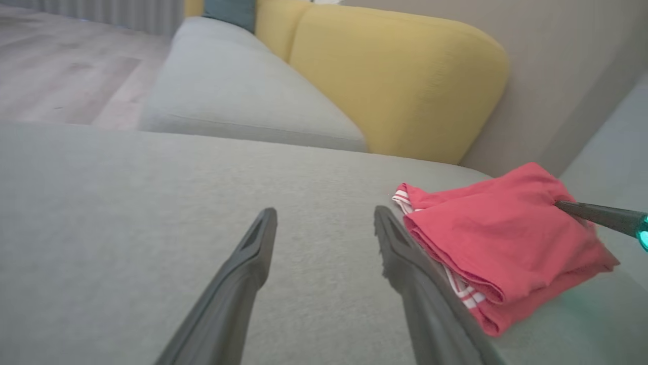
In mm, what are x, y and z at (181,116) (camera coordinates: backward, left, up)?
(-485, 282, 154)

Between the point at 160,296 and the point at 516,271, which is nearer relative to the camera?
the point at 160,296

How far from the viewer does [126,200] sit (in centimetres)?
21.1

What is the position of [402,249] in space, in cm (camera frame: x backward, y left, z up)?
(-8.1, -2.6, -1.8)

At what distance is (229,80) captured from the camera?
2.144ft

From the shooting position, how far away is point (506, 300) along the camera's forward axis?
0.685 feet

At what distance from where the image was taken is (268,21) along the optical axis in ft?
6.190

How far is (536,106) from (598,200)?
1.187 ft

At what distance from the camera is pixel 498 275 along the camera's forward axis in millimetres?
228

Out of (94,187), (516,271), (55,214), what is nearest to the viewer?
(55,214)

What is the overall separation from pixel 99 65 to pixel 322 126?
175.0 centimetres

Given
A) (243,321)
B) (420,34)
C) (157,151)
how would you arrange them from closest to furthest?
(243,321)
(157,151)
(420,34)

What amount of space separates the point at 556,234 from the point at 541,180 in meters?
0.079

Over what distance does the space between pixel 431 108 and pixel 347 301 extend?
596 millimetres

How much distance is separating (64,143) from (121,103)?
1201mm

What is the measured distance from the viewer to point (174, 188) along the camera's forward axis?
0.783ft

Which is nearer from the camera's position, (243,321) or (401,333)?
(243,321)

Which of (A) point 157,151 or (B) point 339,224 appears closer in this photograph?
(B) point 339,224

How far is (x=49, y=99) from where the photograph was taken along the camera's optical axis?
1.005 meters

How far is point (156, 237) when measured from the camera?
189 mm

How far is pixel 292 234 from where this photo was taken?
0.231 m

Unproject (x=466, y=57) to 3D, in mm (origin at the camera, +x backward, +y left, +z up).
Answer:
(-581, -342, 329)

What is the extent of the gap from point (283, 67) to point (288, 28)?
0.589 m
